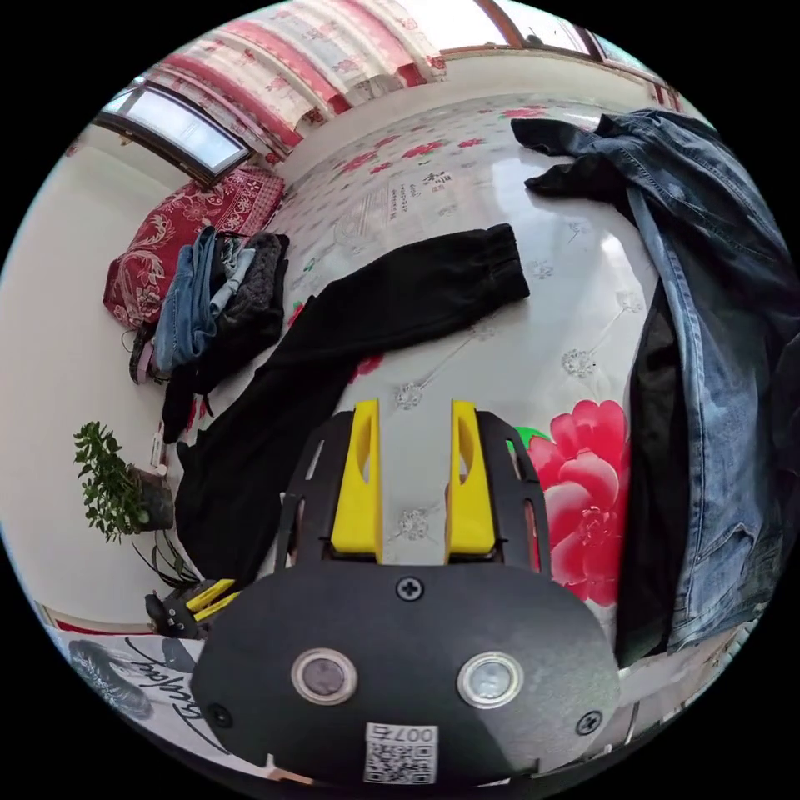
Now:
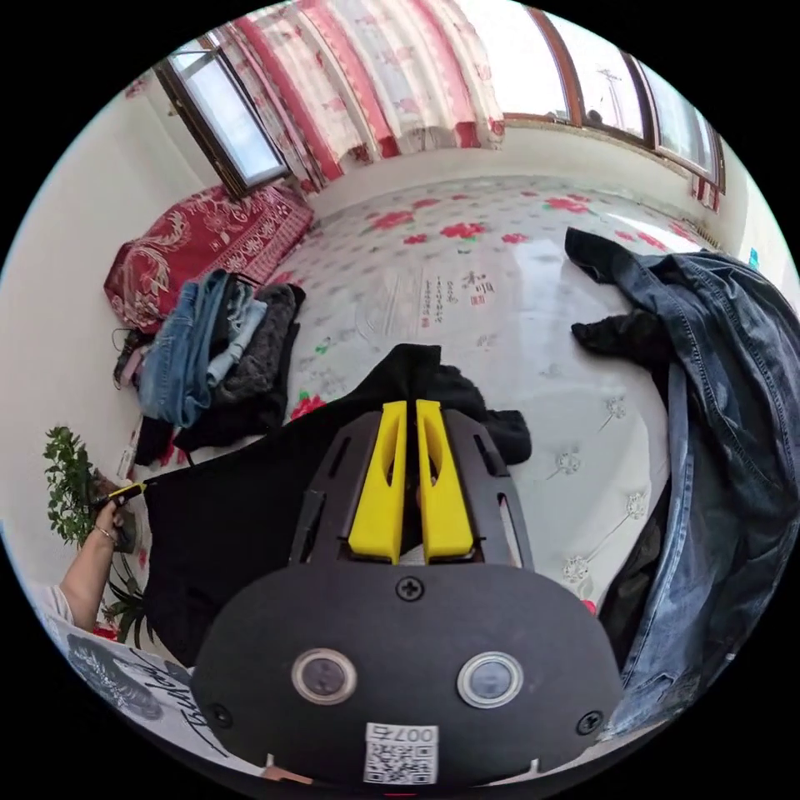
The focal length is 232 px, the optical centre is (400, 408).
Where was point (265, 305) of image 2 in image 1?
[253, 250]
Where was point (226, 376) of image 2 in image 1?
[227, 305]
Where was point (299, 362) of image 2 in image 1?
[291, 284]
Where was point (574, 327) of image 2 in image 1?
[526, 181]
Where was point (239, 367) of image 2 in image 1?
[237, 296]
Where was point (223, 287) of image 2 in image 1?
[214, 240]
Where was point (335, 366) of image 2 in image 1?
[321, 272]
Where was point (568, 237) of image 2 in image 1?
[514, 126]
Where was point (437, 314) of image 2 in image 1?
[403, 207]
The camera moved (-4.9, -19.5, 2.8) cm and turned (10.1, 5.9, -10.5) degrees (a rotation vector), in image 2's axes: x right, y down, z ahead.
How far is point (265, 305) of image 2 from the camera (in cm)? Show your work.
Same point in image 1: (253, 250)
Lens distortion: too large to triangulate
Depth ≈ 58.0 cm
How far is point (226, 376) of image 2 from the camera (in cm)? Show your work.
Same point in image 1: (227, 305)
Lens distortion: too large to triangulate
Depth ≈ 45.4 cm
